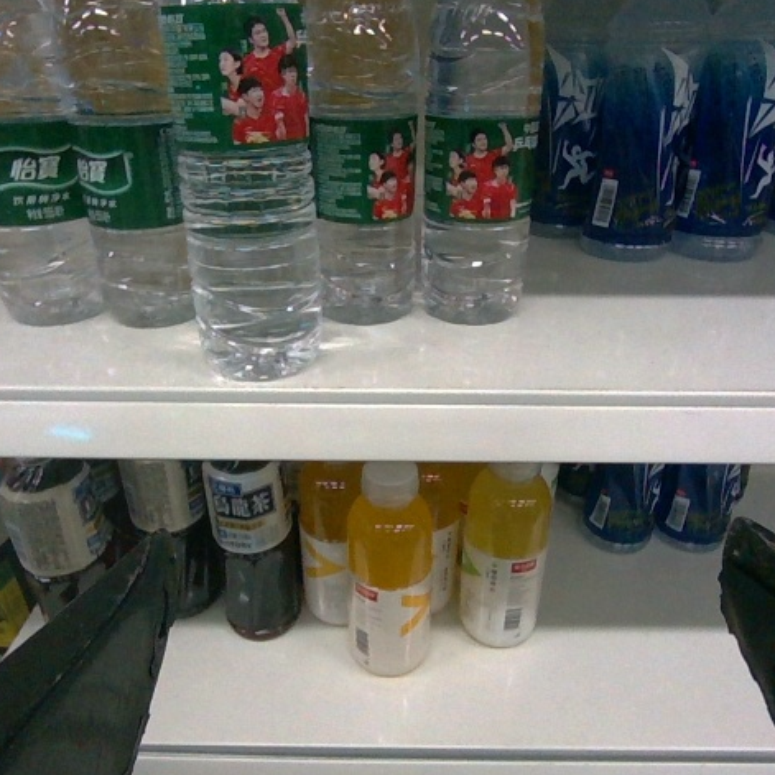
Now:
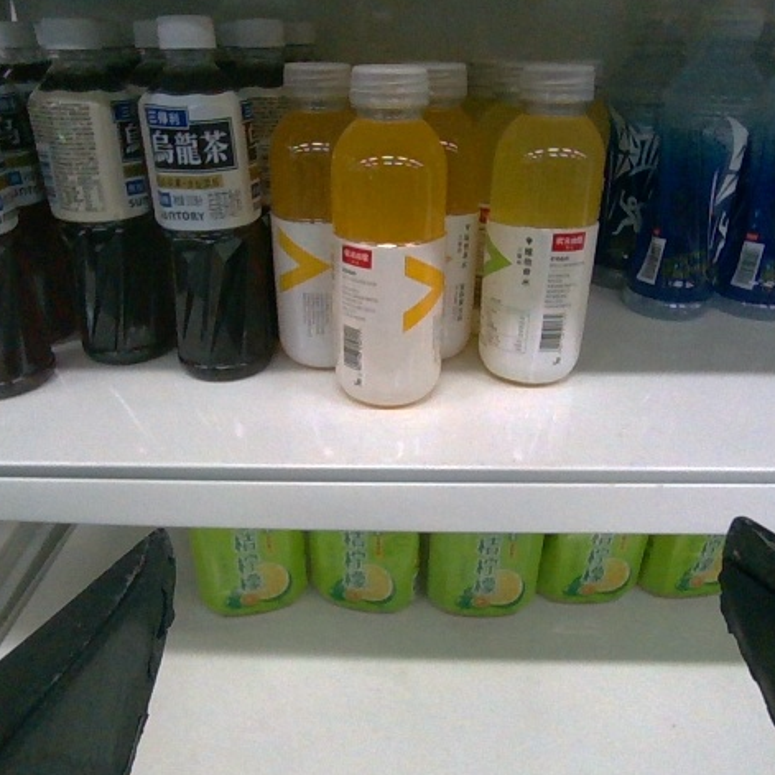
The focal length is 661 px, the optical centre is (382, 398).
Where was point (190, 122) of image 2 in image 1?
[242, 493]
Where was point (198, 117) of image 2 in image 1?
[248, 489]
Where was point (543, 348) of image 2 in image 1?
[507, 628]
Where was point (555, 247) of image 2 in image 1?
[513, 571]
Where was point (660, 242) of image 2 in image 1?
[607, 498]
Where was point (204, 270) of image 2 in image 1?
[250, 576]
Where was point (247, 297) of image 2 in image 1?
[281, 585]
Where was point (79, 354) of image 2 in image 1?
hidden
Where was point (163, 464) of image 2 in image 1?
[224, 743]
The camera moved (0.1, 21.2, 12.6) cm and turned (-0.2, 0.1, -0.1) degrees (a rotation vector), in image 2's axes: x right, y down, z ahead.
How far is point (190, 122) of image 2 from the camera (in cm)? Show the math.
Match in image 1: (242, 493)
Lens distortion: small
With the camera's turn undone = (242, 493) rotated by (0.2, -0.1, 0.1) degrees = (241, 490)
Disparity in y = 490 - 122 = 368 px
Pixels from centre = 490 - 398 = 92 px
Depth = (focal length * move down - pixels from centre * move ahead) / disparity = (661 * 21.2 - 92 * 12.6) / 368 = (14013.2 - 1159.2) / 368 = 12854 / 368 = 34.9 cm
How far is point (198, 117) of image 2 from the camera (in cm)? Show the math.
Match in image 1: (248, 489)
Lens distortion: small
With the camera's turn undone = (248, 489) rotated by (0.2, -0.1, 0.1) degrees = (247, 486)
Disparity in y = 486 - 117 = 369 px
Pixels from centre = 486 - 398 = 88 px
Depth = (focal length * move down - pixels from centre * move ahead) / disparity = (661 * 21.2 - 88 * 12.6) / 369 = (14013.2 - 1108.8) / 369 = 12904.4 / 369 = 35.0 cm
